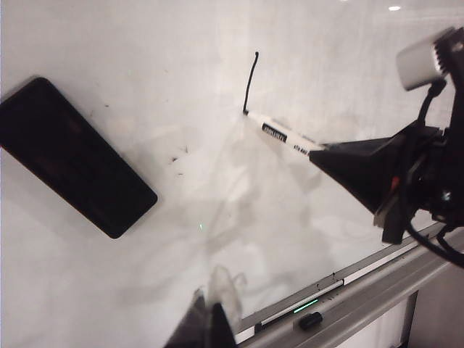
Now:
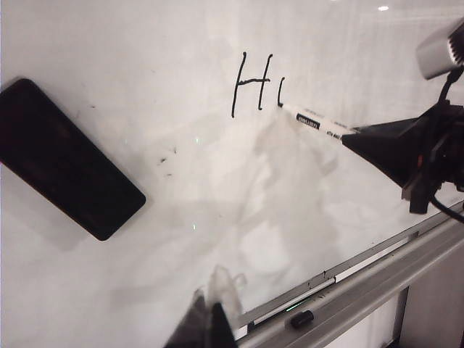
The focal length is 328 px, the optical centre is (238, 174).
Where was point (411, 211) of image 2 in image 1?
moved
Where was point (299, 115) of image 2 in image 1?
moved
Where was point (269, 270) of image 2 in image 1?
[277, 271]
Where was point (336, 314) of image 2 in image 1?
[345, 316]
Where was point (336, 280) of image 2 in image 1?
[344, 283]
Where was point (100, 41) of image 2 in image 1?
[114, 41]
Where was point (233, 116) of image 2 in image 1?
[244, 116]
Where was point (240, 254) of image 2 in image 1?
[249, 255]
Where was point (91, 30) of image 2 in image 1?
[105, 29]
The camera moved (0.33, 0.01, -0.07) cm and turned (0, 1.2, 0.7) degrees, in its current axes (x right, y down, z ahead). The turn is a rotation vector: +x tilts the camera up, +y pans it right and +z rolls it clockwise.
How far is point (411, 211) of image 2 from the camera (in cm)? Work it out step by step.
Match in image 1: it moved, so can't triangulate
Depth ≈ 21.9 cm
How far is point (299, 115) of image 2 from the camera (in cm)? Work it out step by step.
Match in image 1: it moved, so can't triangulate
Depth ≈ 35.9 cm
